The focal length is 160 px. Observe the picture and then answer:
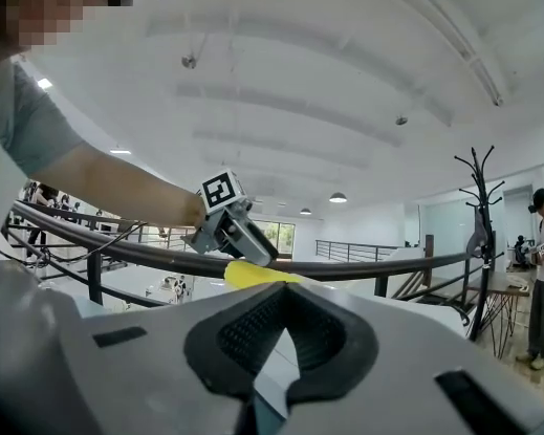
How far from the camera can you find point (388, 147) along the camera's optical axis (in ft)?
10.868

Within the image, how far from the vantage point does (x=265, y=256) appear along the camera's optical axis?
0.929 ft

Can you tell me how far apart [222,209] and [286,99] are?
10.610 ft

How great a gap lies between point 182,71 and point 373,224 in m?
6.210

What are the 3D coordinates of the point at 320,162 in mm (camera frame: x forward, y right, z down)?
(4753, 1543, -1752)

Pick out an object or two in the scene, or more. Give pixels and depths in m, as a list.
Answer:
- corn cob [252, 274]: 0.299 m

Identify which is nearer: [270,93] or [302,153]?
[270,93]

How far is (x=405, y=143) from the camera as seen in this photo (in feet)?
9.772

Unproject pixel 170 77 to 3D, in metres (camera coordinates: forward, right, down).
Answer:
(2.073, -1.997, -2.539)

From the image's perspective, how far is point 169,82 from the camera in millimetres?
2192

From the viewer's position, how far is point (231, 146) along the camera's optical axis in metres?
4.408

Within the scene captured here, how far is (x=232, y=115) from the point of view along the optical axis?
3.167m

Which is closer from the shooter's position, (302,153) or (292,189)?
(302,153)

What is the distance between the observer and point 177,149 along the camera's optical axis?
4400mm

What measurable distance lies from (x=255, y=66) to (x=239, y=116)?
137.2cm

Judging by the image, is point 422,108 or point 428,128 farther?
point 428,128

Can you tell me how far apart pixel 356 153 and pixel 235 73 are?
3.670m

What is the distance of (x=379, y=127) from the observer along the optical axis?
2734mm
